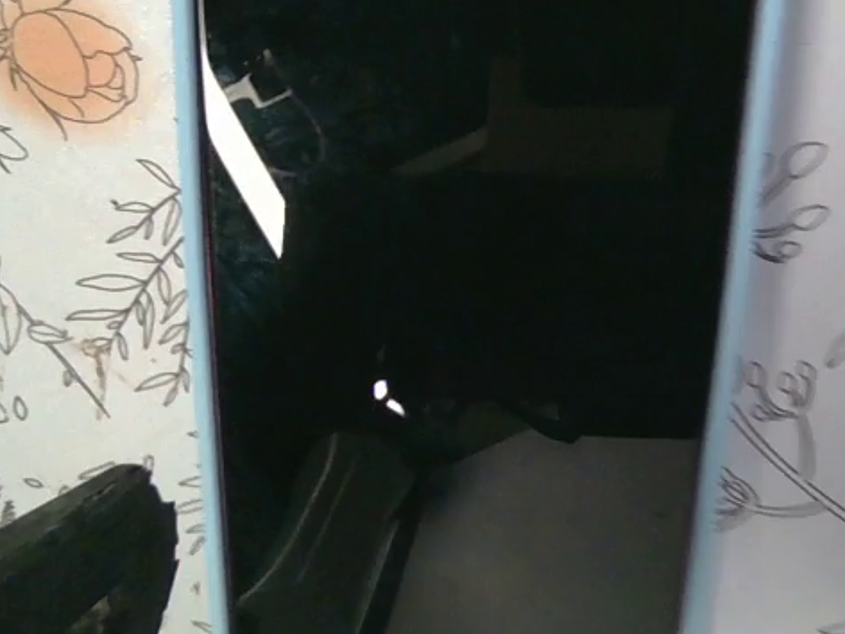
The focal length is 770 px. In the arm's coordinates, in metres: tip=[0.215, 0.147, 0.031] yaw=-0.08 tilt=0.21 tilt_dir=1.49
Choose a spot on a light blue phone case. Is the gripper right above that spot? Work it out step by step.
Light blue phone case: at (722, 387)
Where the gripper would land: (539, 410)
Error right in the image ~ 0.029 m
Error up in the image ~ 0.003 m
Image right, in the arm's axes = (cos(yaw), sin(yaw)) = (cos(-0.08), sin(-0.08)) = (0.997, -0.080)
Image up, in the arm's axes = (-sin(yaw), cos(yaw)) = (0.080, 0.997)
Move = error right * image right + error up * image up = 0.029 * (0.997, -0.080) + 0.003 * (0.080, 0.997) = (0.029, 0.001) m
New position = tip + move = (0.215, 0.147) + (0.029, 0.001) = (0.244, 0.148) m
Distance to move = sqrt(0.029**2 + 0.001**2) = 0.029 m
Lined up (within 0.02 m)? 0.029 >= 0.02, so no
